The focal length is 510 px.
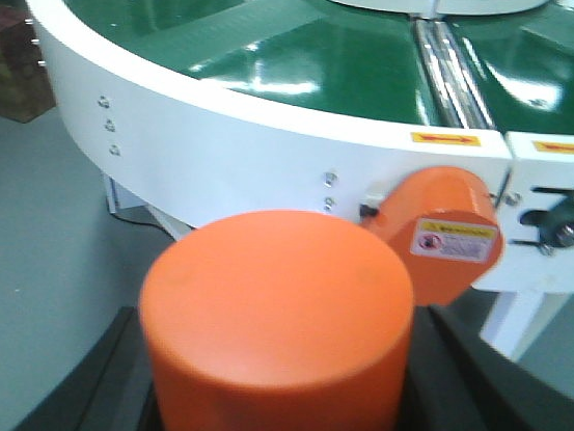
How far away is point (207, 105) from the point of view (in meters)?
0.634

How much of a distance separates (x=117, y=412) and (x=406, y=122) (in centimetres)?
67.7

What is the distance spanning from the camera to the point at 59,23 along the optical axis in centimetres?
80.2

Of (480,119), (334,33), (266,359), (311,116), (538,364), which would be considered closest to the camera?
(266,359)

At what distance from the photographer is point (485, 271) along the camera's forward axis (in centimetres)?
58.1

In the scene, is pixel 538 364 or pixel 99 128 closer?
pixel 99 128

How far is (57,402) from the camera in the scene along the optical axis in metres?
0.082

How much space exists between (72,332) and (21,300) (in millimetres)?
182

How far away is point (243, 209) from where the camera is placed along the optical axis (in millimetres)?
678

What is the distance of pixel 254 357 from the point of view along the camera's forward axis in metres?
0.075

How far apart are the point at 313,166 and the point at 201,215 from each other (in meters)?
0.219

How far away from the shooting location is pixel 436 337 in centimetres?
10.2

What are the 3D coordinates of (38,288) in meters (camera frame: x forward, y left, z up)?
(1.418, 0.679, -0.199)

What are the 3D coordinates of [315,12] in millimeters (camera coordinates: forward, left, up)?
(997, -55, 394)

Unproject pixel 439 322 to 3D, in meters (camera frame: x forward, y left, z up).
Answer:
(0.105, -0.031, -0.022)

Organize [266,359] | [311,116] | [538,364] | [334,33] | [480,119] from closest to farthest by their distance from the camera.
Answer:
1. [266,359]
2. [311,116]
3. [480,119]
4. [334,33]
5. [538,364]

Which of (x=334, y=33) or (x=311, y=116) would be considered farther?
(x=334, y=33)

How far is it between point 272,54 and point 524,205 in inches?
18.07

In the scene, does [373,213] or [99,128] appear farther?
[99,128]

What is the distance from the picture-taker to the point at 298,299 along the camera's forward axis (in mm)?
82

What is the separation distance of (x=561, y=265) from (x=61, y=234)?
4.528 ft

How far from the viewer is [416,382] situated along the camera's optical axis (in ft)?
0.297

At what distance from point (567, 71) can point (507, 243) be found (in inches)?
14.82
